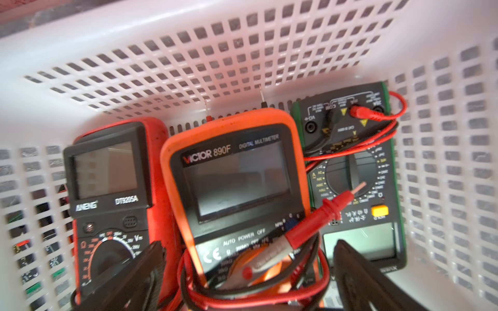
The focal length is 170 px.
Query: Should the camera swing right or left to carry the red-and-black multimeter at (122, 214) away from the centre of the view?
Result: Right
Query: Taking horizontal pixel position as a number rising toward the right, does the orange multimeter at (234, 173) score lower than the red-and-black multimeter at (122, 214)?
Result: No
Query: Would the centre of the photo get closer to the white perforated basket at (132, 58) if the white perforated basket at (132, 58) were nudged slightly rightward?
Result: Yes
